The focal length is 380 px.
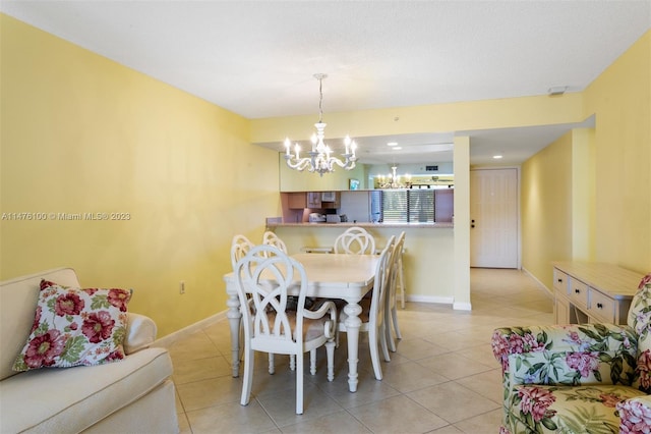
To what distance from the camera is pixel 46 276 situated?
1.99m

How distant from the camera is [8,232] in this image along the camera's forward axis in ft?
7.25

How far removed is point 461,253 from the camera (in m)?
4.37

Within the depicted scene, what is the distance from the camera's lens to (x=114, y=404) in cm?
165

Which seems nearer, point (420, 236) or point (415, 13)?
point (415, 13)

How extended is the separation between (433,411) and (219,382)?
4.73 feet

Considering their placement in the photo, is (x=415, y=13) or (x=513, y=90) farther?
(x=513, y=90)

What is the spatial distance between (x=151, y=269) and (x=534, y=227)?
5709mm

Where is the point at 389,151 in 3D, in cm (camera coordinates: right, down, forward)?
(87, -90, 522)

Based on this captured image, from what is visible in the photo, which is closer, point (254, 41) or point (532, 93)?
point (254, 41)

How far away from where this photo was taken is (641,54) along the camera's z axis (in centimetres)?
258

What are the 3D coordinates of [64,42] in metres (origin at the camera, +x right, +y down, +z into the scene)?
(-1.75, -1.17, 2.54)

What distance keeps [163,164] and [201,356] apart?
5.55 ft

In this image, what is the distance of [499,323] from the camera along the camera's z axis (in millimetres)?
3928

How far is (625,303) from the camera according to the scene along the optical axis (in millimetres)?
2012

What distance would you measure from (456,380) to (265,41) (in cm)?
268

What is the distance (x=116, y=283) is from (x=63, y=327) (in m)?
1.18

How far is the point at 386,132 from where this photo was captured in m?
4.39

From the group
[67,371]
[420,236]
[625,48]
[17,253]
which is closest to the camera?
[67,371]

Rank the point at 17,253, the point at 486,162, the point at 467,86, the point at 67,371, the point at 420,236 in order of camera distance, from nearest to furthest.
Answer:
the point at 67,371
the point at 17,253
the point at 467,86
the point at 420,236
the point at 486,162

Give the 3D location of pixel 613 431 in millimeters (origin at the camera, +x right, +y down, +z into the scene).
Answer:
(955, 709, 1257)

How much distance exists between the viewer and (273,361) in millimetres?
2760

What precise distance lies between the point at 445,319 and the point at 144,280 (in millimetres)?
2994
